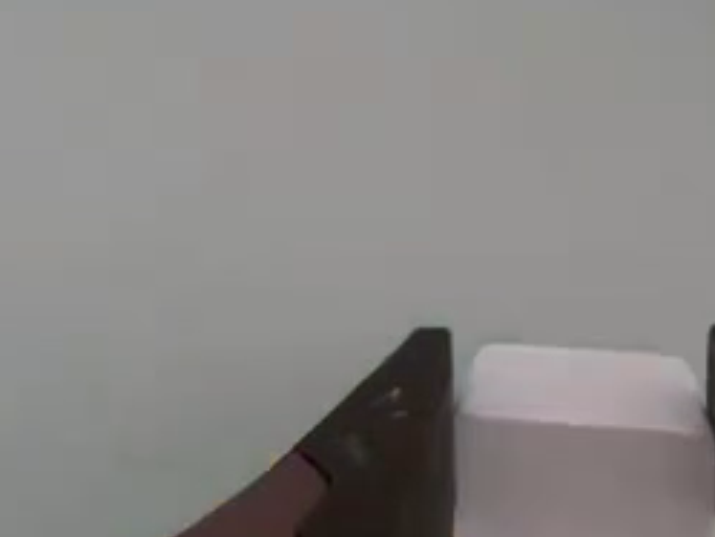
the surface at (248,216) vs the pale mint cube @ (581,509), which is further away
A. the surface at (248,216)
B. the pale mint cube @ (581,509)
A. the surface at (248,216)

the surface at (613,394) vs the surface at (633,282), which is further away
A. the surface at (613,394)
B. the surface at (633,282)
B. the surface at (633,282)

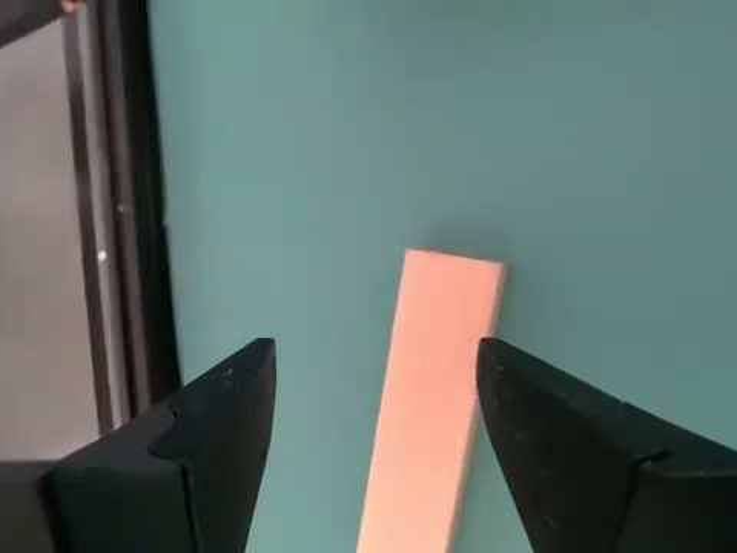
the surface at (172,389) vs the salmon-pink block @ (432,401), which is further away
A. the salmon-pink block @ (432,401)
B. the surface at (172,389)
B. the surface at (172,389)

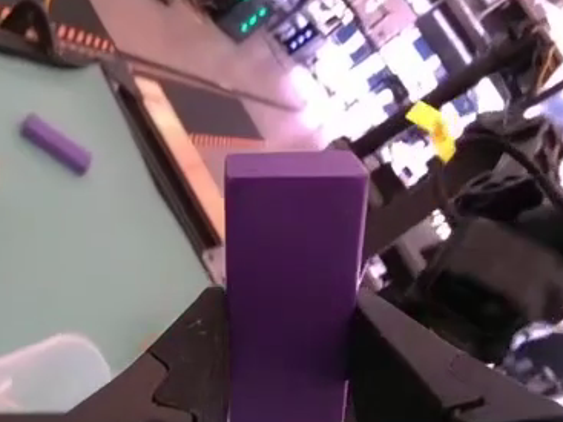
the upright purple rectangular block @ (290,313) vs the surface at (230,108), which is further away
A. the surface at (230,108)
B. the upright purple rectangular block @ (290,313)
A. the surface at (230,108)

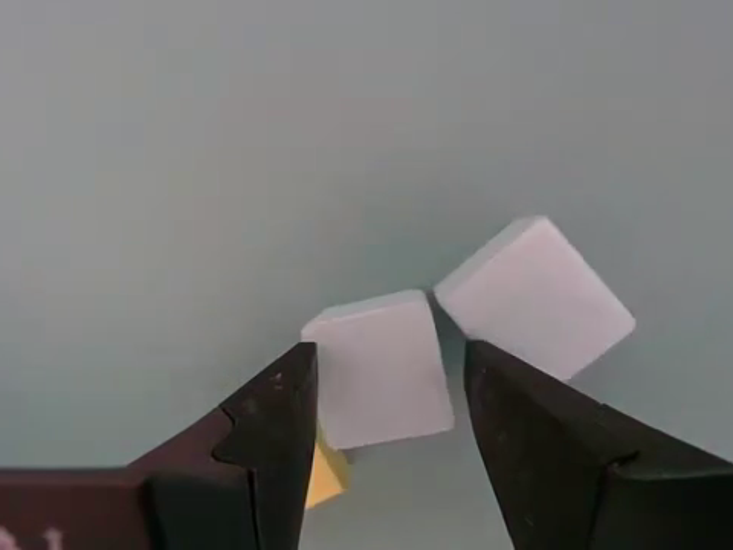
the surface at (584,475) vs the surface at (665,390), which is further away
A. the surface at (665,390)
B. the surface at (584,475)
A. the surface at (665,390)

